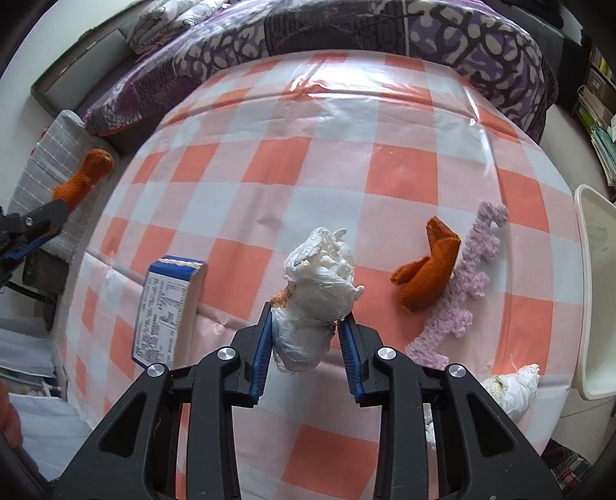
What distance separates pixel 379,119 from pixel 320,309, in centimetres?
18.5
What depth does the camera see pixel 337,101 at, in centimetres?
20.8
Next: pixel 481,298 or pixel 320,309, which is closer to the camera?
pixel 320,309
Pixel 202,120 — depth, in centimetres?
26.6
